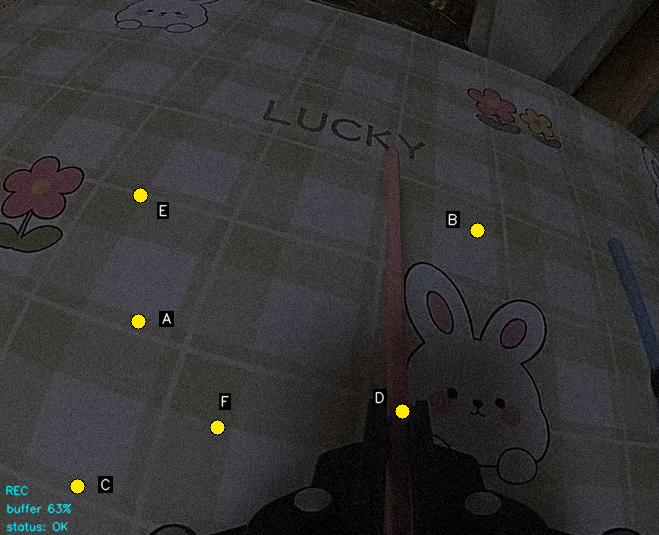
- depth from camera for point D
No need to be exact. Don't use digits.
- One hundred thirty-two millimetres
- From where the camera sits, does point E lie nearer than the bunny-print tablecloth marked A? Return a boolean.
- False
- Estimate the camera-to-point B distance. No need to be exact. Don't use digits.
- Two hundred twenty-seven millimetres
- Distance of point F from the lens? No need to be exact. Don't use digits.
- One hundred forty millimetres
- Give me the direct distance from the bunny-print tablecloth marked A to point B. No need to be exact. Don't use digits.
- One hundred sixty-six millimetres
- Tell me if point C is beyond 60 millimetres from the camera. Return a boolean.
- True
